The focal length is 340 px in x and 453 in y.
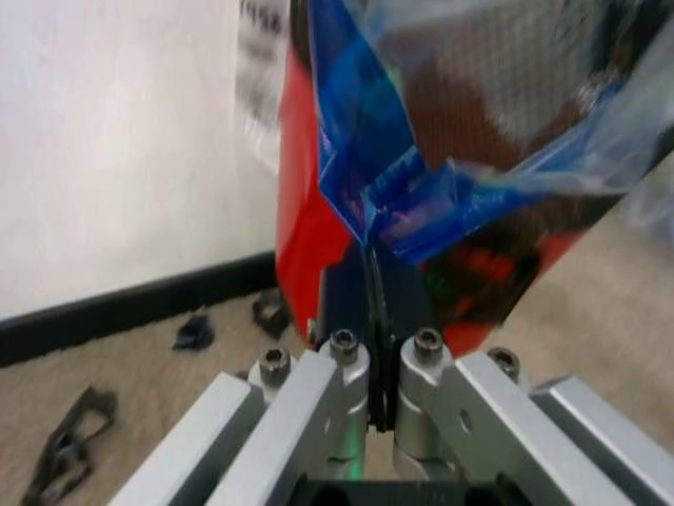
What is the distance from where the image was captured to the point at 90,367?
41.8 cm

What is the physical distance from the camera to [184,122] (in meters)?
0.396

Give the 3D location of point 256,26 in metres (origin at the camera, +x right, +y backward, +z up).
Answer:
(-0.084, -0.367, 0.186)

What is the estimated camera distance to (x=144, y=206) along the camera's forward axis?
413 millimetres

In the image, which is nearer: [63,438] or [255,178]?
[63,438]

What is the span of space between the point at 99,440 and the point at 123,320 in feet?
0.407

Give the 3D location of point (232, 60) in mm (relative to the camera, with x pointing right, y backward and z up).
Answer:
(-118, -392, 169)

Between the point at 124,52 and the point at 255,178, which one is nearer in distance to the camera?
the point at 124,52

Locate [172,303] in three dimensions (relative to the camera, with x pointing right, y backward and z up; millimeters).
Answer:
(-226, -476, -48)

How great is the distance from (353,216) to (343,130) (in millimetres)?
26

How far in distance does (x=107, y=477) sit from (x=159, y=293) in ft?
0.578

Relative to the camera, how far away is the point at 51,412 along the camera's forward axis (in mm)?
378

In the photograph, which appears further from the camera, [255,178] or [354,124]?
[255,178]

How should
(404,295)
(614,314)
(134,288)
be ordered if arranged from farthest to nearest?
1. (614,314)
2. (134,288)
3. (404,295)

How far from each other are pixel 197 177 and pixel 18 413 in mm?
272

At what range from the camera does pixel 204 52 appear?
376mm

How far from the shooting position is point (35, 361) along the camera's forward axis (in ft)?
1.361

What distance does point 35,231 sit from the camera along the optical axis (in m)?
0.371

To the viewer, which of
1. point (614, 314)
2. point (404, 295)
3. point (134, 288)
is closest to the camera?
point (404, 295)

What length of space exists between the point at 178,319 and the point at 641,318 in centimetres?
72.3

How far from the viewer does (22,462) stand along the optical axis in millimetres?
343

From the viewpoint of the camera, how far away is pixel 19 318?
39.7 centimetres
